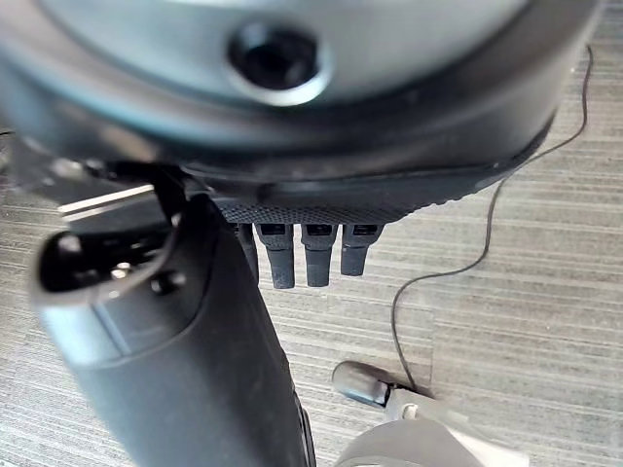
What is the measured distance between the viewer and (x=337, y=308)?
68.2 centimetres

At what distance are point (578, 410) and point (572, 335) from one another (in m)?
0.137

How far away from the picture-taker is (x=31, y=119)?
4.6 centimetres

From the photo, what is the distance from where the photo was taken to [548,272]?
22.70 inches

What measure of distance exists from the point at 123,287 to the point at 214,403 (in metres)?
0.030

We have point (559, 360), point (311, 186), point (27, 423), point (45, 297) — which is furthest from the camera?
point (27, 423)

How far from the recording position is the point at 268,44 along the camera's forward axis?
4.3cm

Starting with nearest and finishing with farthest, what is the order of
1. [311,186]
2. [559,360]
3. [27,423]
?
[311,186]
[559,360]
[27,423]

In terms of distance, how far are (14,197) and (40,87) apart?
1480 millimetres

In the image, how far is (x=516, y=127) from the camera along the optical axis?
60mm

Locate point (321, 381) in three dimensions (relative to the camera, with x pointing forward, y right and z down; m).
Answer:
(0.670, 0.025, 0.316)

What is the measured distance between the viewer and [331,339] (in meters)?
0.676

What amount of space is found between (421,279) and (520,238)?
0.694 feet

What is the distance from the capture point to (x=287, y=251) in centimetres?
15.2

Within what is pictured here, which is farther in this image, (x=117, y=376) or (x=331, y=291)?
(x=331, y=291)

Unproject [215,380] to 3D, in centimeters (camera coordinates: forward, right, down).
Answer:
(5.7, -1.8, 2.7)

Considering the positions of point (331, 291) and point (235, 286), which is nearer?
point (235, 286)

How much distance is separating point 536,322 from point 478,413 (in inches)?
8.34

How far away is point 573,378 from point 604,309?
0.143m

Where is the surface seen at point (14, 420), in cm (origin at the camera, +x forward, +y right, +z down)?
(92.0, -95.7, 57.1)

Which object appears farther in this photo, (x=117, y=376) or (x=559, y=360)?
(x=559, y=360)

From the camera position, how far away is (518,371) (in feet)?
1.861

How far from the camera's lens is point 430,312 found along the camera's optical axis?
2.034 feet
